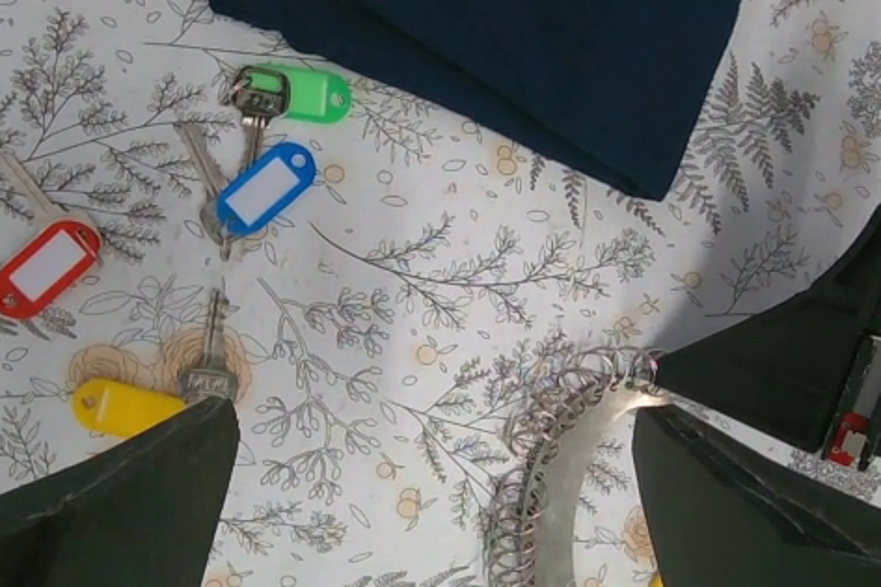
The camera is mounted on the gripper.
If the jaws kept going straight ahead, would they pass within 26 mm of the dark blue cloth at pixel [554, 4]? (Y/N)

N

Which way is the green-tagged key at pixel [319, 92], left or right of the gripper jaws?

Confirmed: left.

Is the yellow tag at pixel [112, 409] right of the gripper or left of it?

The yellow tag at pixel [112, 409]? left.

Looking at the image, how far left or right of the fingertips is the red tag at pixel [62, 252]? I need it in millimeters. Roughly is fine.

Roughly 154 mm left.

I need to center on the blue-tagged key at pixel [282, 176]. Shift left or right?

My answer: left.

